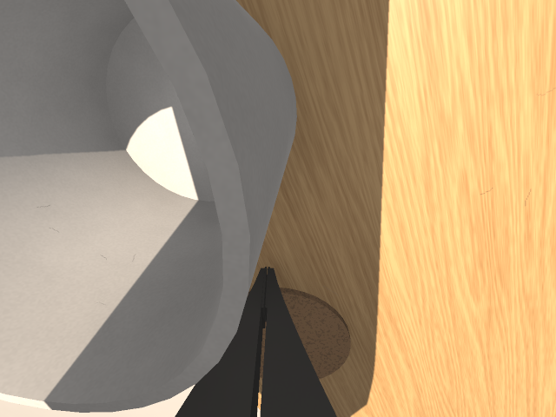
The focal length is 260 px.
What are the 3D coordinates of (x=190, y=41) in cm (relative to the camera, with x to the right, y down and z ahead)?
(-0.7, -1.3, 1.9)

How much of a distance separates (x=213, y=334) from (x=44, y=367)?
4.9 centimetres

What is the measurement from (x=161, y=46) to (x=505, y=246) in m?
0.17

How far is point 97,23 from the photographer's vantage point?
8.8 cm

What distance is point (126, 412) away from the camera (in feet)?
0.84

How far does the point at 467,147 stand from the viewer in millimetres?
108

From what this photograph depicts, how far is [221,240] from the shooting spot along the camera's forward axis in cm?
8.8

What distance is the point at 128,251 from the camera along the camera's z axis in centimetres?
8.9

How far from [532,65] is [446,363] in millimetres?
173

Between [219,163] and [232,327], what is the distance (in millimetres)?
22

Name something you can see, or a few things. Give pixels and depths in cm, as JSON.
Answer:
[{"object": "mug", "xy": [131, 193], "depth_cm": 11.3}]

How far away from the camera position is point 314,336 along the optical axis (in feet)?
0.55

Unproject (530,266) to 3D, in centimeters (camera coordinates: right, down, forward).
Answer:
(12.8, 2.9, 13.0)

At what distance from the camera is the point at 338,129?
0.364 ft

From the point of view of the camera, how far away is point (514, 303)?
0.14 meters
